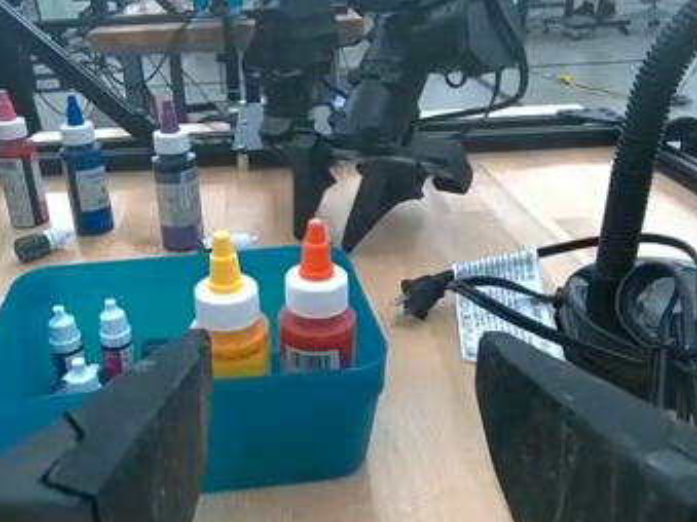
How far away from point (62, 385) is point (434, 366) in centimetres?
20.8

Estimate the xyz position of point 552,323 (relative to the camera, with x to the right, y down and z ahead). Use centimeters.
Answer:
(12.0, 3.8, 41.2)

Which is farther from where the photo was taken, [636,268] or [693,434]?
[636,268]

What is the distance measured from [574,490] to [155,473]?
48 millimetres

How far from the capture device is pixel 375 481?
0.31 metres

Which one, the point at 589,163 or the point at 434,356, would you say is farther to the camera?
the point at 589,163

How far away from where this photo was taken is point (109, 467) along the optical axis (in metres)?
0.06

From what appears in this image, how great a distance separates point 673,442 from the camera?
0.237ft

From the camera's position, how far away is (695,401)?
306mm

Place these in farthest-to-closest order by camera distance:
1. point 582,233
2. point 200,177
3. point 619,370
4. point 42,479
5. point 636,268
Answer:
point 200,177, point 582,233, point 636,268, point 619,370, point 42,479

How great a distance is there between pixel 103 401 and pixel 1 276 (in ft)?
1.59

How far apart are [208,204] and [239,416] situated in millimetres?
389

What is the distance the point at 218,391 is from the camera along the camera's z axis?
26.5 centimetres

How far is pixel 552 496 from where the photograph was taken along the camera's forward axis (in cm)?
8.5

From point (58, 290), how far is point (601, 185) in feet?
1.66

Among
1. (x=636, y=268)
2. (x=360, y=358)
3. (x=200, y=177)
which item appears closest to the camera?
(x=360, y=358)

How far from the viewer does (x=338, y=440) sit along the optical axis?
0.960 feet

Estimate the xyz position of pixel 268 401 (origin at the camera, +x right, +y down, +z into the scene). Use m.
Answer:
(-0.033, 0.057, 0.271)

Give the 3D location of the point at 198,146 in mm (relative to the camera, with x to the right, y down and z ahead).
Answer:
(-169, -127, 737)

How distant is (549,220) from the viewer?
586 millimetres

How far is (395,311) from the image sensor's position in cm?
45.0

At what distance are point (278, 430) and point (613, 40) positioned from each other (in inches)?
186.60

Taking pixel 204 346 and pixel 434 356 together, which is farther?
pixel 434 356
